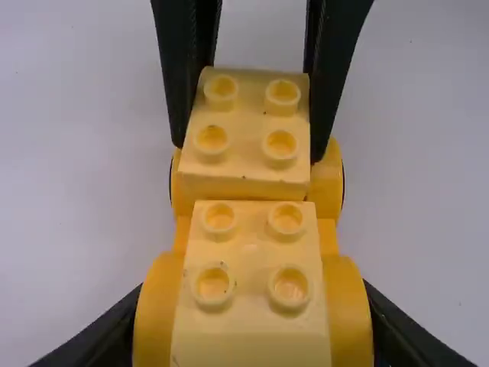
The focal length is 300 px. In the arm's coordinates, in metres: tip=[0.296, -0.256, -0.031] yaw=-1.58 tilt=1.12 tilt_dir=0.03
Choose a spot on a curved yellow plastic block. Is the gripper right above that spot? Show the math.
Curved yellow plastic block: at (325, 193)
Spot straight below the gripper: (252, 294)
Error right in the image ≈ 0.024 m
Error up in the image ≈ 0.025 m
Image right, in the arm's axes = (cos(yaw), sin(yaw)) = (cos(-1.58), sin(-1.58)) = (-0.009, -1.000)
Image up, in the arm's axes = (-sin(yaw), cos(yaw)) = (1.000, -0.009)
Move = error right · image right + error up · image up = 0.024 · (-0.009, -1.000) + 0.025 · (1.000, -0.009) = (0.025, -0.024) m
Target = tip + move = (0.296, -0.256) + (0.025, -0.024) = (0.321, -0.280) m
Length of the move = √(0.025² + (-0.024)²) = 0.035 m
Lined up (within 0.02 m)? 0.035 ≥ 0.02, so no
